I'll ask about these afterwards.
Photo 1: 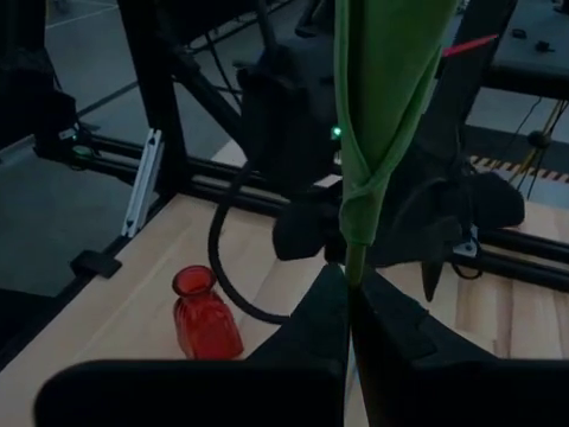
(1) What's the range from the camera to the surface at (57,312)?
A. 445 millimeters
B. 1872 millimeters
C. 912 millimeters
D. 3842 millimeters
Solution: A. 445 millimeters
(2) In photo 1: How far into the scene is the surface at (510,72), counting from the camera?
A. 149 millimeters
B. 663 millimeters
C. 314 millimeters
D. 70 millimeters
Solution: B. 663 millimeters
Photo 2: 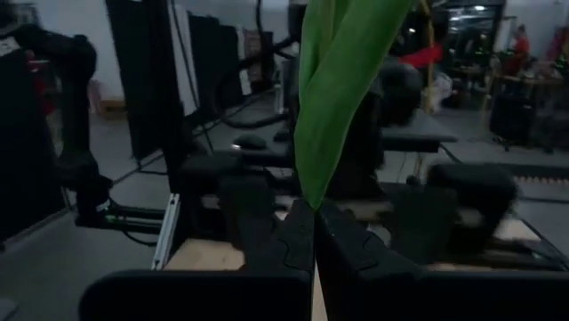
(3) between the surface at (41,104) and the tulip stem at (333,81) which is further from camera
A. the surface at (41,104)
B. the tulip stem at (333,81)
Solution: A. the surface at (41,104)
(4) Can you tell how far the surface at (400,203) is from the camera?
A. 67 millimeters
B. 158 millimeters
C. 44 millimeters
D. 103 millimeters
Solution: B. 158 millimeters
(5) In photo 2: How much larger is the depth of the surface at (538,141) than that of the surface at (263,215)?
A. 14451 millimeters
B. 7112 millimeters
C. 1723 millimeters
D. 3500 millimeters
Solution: D. 3500 millimeters
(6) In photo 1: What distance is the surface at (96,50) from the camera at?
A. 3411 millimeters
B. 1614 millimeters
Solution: A. 3411 millimeters
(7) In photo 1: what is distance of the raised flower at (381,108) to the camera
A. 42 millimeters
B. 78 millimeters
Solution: B. 78 millimeters
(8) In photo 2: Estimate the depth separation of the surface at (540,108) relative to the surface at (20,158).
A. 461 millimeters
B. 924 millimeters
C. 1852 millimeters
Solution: C. 1852 millimeters
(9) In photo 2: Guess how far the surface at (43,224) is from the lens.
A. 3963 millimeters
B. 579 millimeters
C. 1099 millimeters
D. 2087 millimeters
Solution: D. 2087 millimeters
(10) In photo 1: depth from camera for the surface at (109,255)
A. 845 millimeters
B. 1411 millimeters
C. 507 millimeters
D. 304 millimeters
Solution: C. 507 millimeters
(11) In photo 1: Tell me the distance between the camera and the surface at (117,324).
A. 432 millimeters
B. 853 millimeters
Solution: A. 432 millimeters
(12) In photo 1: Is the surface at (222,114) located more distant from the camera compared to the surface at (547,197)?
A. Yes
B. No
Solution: B. No
